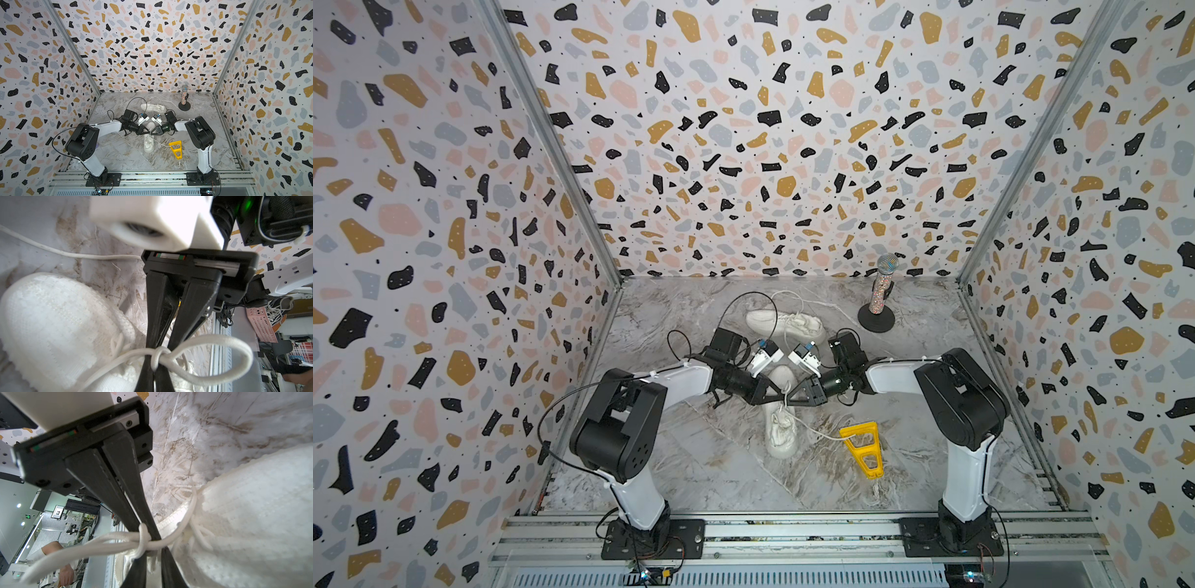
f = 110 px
[request] Give the distance from the end effector fingertips to the knot located at column 158, row 352. Don't use digits.
[reply] Two centimetres
